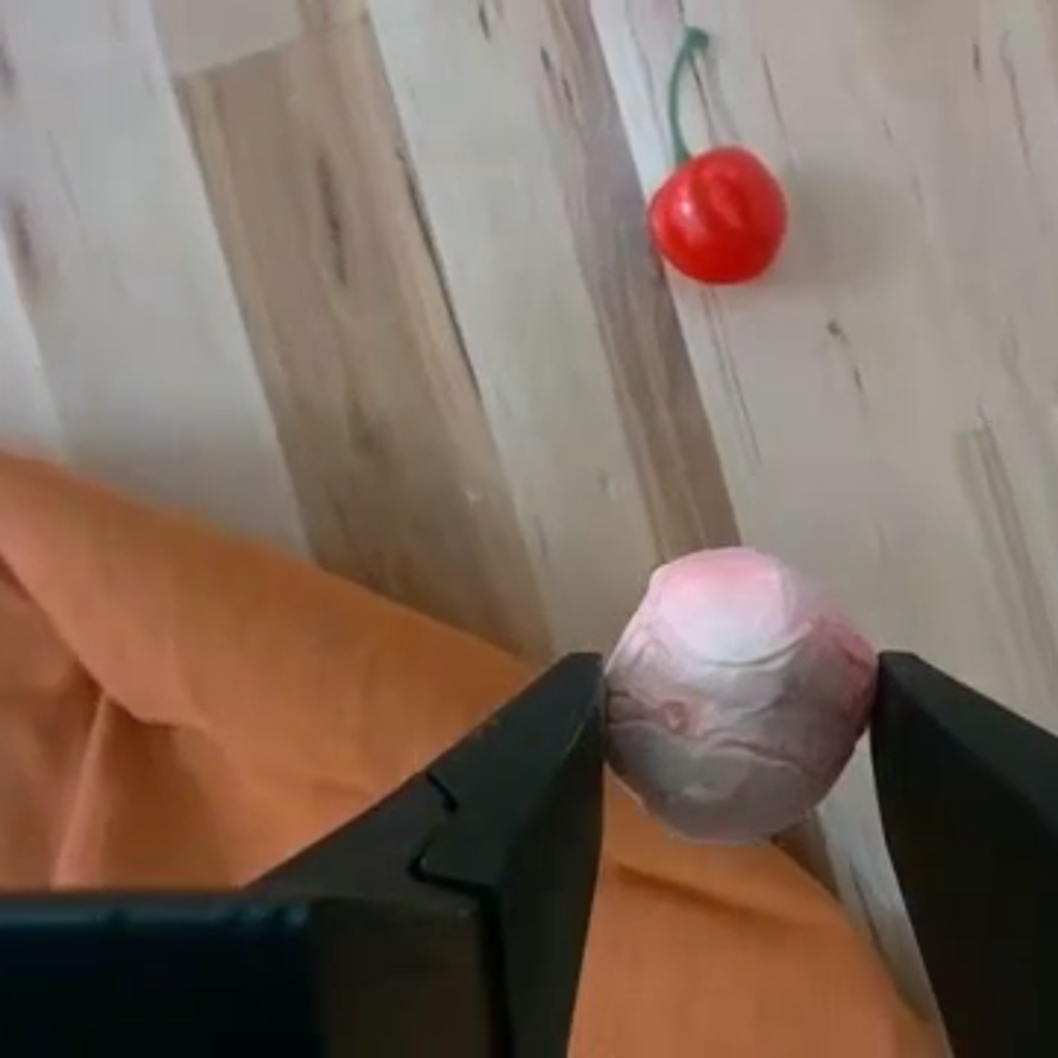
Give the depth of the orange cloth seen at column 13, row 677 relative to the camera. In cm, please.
approx. 19.3 cm
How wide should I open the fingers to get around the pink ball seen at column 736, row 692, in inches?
approx. 1.1 in
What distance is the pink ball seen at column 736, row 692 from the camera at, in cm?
approx. 9.7 cm
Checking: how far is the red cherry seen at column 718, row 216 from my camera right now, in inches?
approx. 7.0 in
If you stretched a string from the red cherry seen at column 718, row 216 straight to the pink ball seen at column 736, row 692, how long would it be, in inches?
approx. 4.4 in
